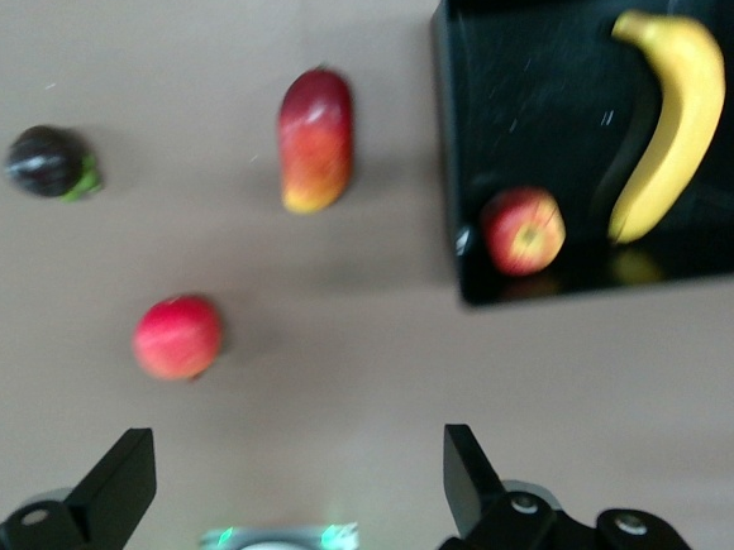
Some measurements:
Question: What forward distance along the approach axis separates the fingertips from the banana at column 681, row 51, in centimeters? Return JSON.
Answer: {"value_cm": 24.1}

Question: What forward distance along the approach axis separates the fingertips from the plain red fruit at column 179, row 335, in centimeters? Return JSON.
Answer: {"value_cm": 28.8}

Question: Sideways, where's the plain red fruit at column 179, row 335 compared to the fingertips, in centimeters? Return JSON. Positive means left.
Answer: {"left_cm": 13.3}

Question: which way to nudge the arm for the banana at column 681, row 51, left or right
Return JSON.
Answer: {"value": "right"}

